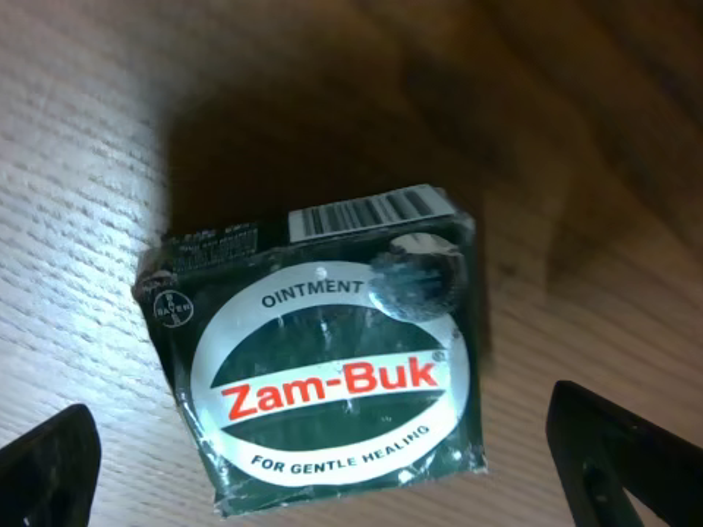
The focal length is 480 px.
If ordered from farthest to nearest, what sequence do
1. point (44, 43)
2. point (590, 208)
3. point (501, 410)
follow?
point (501, 410) > point (590, 208) > point (44, 43)

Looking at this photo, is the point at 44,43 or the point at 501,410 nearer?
the point at 44,43

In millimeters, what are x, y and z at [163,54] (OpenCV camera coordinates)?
(-36, -39, 86)

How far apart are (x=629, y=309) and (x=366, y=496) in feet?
0.290

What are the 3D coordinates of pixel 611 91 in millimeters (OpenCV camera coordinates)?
(53, -35, 101)

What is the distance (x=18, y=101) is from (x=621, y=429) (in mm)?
121

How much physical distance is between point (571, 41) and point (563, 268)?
50 millimetres

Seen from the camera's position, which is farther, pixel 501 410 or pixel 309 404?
pixel 501 410

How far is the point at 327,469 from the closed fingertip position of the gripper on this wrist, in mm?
10

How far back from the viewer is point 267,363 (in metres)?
0.088

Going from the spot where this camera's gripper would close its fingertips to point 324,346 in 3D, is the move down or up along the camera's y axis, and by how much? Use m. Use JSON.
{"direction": "up", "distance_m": 0.019}

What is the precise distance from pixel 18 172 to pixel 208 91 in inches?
1.69

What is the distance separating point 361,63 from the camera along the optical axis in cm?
9.2

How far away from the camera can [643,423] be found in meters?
0.078

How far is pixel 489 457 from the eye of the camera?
5.53 inches

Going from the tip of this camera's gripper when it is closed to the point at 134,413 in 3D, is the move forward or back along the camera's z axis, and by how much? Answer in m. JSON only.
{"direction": "forward", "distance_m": 0.025}

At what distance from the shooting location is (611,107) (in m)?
0.103

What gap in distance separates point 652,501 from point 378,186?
70mm

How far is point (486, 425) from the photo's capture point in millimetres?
135

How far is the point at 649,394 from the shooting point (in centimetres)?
13.8

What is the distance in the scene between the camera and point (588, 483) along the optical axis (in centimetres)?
8.8

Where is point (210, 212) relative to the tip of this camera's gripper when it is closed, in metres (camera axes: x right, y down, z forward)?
(-0.022, -0.045, 0.006)

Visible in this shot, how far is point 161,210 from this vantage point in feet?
0.323

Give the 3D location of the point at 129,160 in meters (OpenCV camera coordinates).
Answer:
(-0.046, -0.021, 0.093)

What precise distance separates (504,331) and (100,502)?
12.2 centimetres

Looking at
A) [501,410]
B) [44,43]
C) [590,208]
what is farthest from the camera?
[501,410]

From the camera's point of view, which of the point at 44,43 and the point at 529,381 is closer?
the point at 44,43
